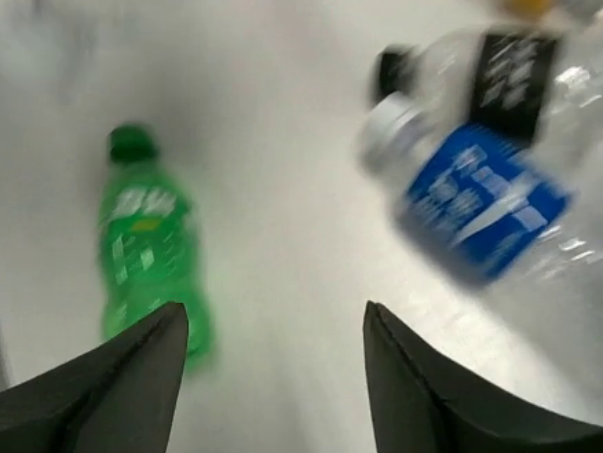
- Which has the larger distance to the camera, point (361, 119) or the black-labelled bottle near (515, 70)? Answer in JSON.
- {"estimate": "point (361, 119)"}
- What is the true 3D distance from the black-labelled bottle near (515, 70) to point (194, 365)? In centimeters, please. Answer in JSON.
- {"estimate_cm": 24.0}
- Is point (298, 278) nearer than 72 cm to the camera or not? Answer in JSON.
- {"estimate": true}
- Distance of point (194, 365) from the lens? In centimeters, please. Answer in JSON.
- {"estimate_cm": 30.5}
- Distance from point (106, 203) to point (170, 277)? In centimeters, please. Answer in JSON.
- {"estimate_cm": 5.7}
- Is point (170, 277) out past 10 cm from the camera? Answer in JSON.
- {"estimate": true}
